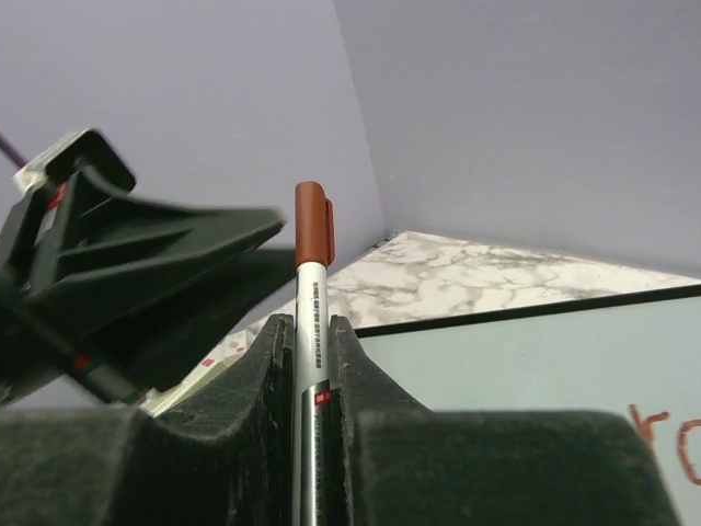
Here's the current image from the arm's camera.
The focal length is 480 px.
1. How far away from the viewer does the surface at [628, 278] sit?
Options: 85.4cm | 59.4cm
59.4cm
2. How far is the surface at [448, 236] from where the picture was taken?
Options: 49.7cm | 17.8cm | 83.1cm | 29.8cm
83.1cm
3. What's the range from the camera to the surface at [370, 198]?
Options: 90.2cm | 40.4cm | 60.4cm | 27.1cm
90.2cm
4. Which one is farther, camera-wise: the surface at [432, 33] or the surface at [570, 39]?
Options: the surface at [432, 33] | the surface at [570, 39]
the surface at [432, 33]
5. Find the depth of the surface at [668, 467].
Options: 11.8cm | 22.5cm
22.5cm
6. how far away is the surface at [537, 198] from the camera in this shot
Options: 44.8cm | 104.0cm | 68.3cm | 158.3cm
68.3cm
